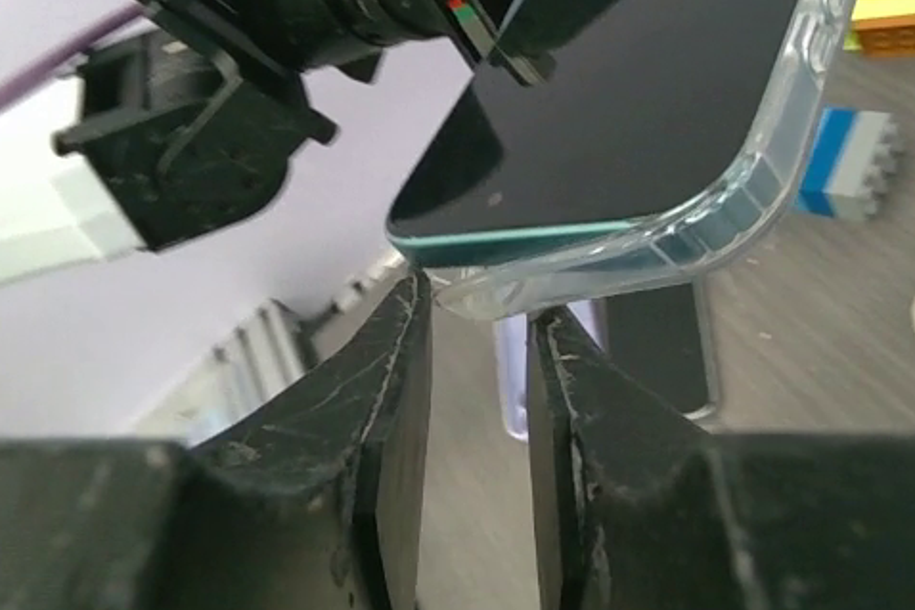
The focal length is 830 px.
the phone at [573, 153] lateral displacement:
1.4 centimeters right.
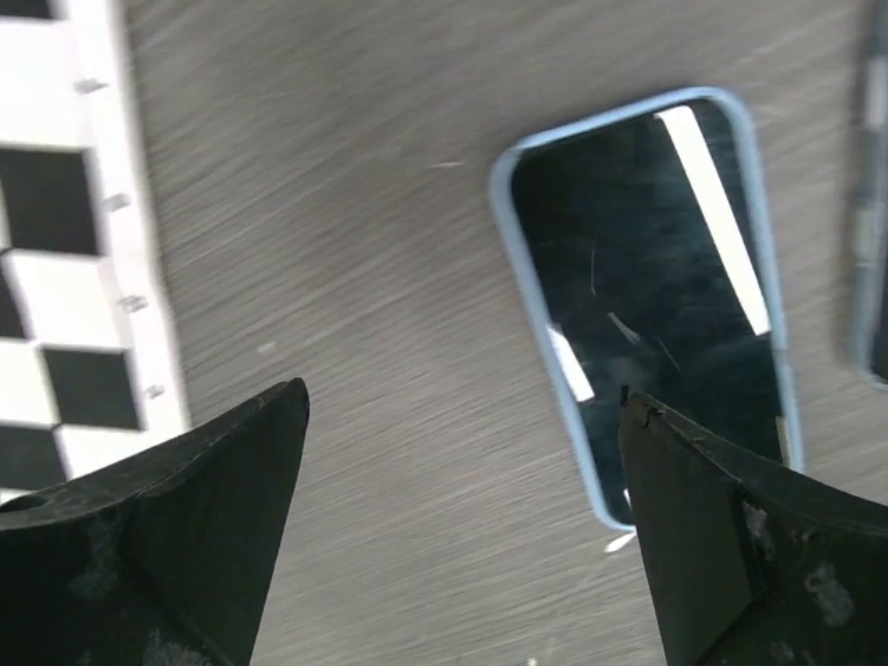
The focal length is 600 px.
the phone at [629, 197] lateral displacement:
5.2 centimeters right.
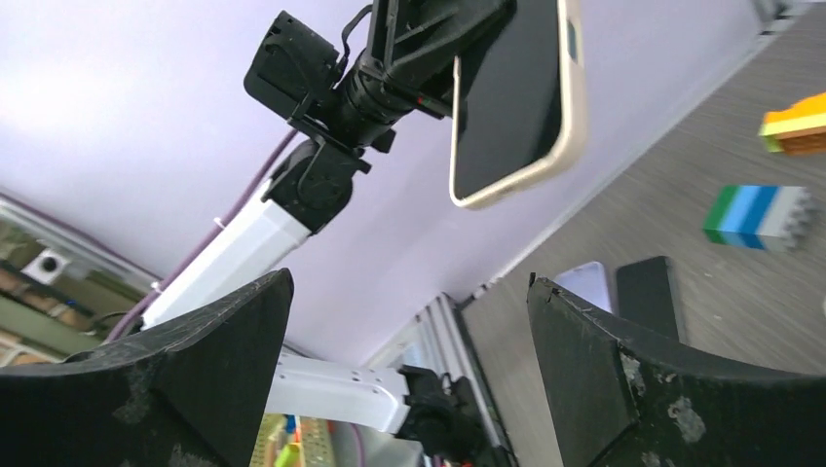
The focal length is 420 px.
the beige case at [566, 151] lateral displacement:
5.9 centimeters right.
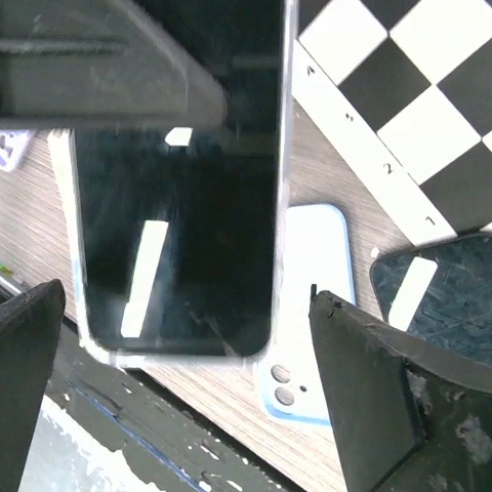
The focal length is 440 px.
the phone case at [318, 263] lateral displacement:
8.3 centimeters right.
